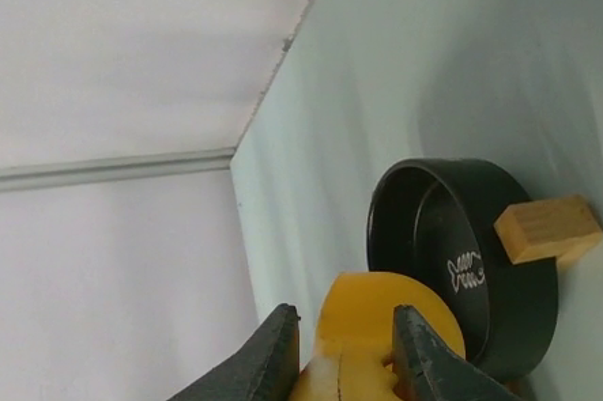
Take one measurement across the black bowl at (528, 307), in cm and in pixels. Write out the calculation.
Physical size ≈ 12.0 cm
Edge pixels: (387, 172), (554, 328)
Size in the image = sqrt((554 - 387)^2 + (328 - 172)^2) = 229 px
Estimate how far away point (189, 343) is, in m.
0.950
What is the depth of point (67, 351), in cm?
88.3
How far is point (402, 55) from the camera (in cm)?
40.0
